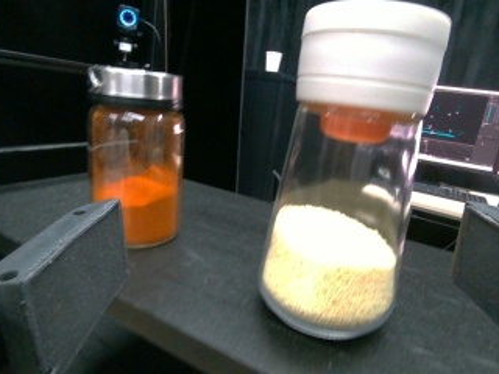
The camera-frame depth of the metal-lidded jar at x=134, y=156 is 18.9 cm.
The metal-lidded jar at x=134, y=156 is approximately 5.2 cm in width.
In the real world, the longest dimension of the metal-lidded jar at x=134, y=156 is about 10.2 cm.
